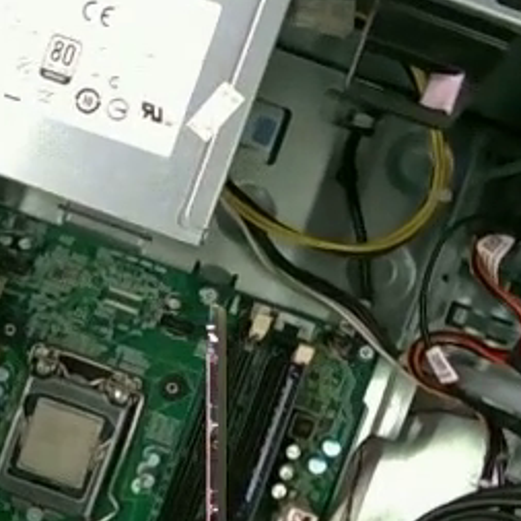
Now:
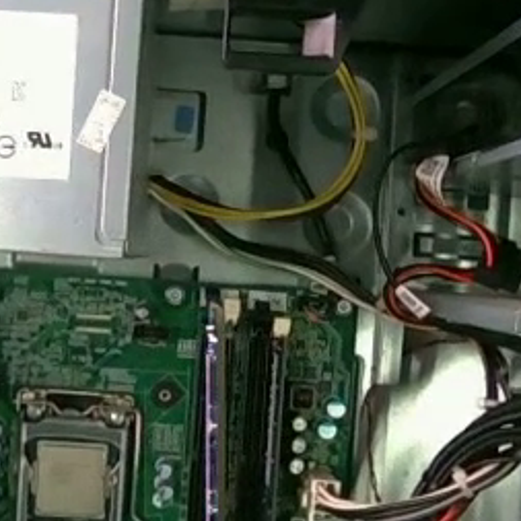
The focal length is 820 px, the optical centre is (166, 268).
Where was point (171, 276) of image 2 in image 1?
[210, 277]
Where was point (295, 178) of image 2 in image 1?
[354, 216]
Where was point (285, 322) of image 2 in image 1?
[308, 351]
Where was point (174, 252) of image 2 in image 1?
[218, 254]
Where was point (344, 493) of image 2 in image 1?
out of view
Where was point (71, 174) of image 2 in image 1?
[172, 153]
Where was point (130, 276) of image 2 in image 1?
[171, 266]
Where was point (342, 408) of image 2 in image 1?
[337, 448]
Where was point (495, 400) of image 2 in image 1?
[488, 482]
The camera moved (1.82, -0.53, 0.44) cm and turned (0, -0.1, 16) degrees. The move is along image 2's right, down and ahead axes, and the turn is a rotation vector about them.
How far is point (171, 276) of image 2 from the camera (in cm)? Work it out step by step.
Same point in image 1: (210, 277)
Lens distortion: small
Without the rotation = (210, 277) rotated by (0, 0.1, -16) degrees = (212, 264)
Parallax in x = 212 - 171 = 41 px
Pixels from centre = 212 - 166 = 46 px
Depth = (focal length * move right - pixels from centre * move ahead) / parallax = (820 * 1.82 - 46 * 0.44) / 41 = (1492.4 - 20.24) / 41 = 1472.16 / 41 = 35.9 cm
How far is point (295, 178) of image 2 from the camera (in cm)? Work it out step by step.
Same point in image 1: (354, 216)
Lens distortion: small
Without the rotation = (354, 216) rotated by (0, 0.1, -16) degrees = (334, 166)
Parallax in x = 334 - 295 = 39 px
Pixels from centre = 334 - 166 = 168 px
Depth = (focal length * move right - pixels from centre * move ahead) / parallax = (820 * 1.82 - 168 * 0.44) / 39 = (1492.4 - 73.92) / 39 = 1418.48 / 39 = 36.4 cm
